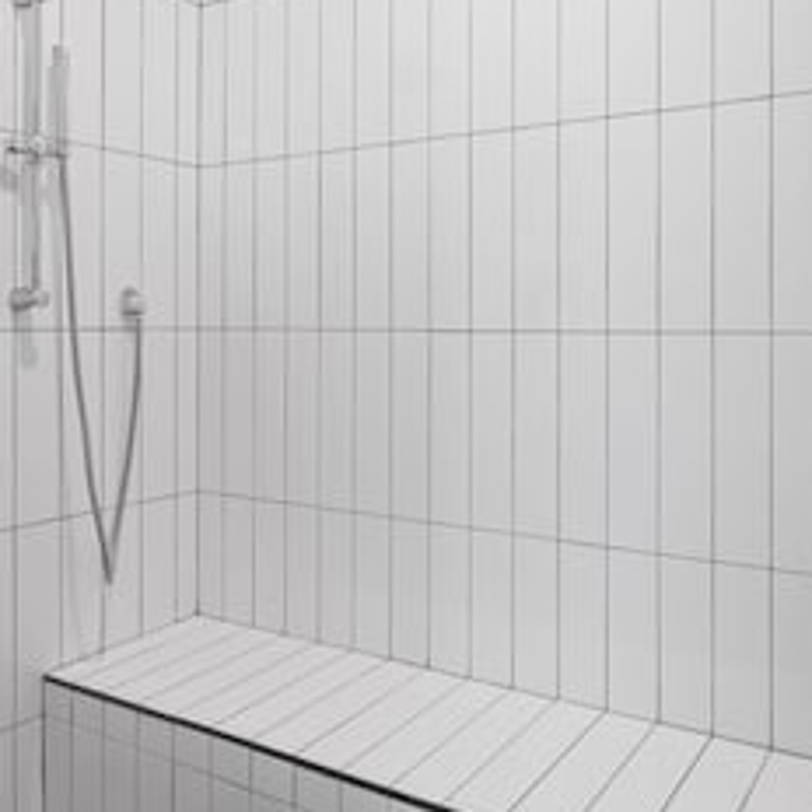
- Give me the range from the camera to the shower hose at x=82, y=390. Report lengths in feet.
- ~6.1 ft
